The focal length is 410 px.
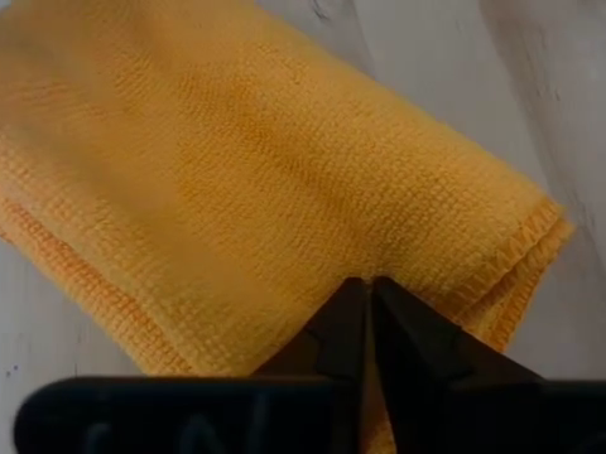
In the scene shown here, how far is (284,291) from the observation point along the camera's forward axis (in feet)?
0.34

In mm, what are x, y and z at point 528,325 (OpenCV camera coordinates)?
(56, 25, 97)

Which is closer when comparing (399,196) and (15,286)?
(399,196)

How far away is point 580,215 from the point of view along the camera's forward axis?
0.10 meters

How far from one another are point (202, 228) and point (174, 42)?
6.0 cm

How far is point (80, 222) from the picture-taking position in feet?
0.35

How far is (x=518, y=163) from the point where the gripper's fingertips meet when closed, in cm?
5.5

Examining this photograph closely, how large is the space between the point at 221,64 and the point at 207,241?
2.08 inches

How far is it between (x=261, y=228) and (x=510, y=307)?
0.214 ft

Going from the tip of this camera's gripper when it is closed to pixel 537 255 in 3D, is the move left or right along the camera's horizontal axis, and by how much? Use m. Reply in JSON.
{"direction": "right", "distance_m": 0.037}

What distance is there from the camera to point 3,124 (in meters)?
0.12

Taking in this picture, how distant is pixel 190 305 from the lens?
3.88 inches

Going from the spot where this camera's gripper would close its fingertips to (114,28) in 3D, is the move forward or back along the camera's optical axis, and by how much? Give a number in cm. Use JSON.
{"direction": "forward", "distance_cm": 2.2}

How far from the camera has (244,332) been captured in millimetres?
97

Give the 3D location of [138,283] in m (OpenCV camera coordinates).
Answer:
(-0.039, 0.013, 0.100)

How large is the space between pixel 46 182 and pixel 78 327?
3.9 centimetres

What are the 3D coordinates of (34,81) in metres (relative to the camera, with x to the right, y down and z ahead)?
(-0.077, -0.042, 0.124)

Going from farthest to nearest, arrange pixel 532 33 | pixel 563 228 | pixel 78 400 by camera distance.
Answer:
pixel 532 33 → pixel 563 228 → pixel 78 400

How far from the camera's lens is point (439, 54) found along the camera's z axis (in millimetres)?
121

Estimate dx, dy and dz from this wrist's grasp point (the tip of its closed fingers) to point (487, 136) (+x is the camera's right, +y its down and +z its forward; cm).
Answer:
(3.3, -4.6, 0.4)

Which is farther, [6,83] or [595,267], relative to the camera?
[6,83]

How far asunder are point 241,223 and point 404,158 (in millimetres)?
45

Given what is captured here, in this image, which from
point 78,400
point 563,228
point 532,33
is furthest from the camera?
point 532,33

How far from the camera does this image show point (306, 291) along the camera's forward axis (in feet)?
0.34

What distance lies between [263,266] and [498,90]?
0.08 meters

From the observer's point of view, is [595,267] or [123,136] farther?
[123,136]

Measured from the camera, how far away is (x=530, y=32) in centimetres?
11.8
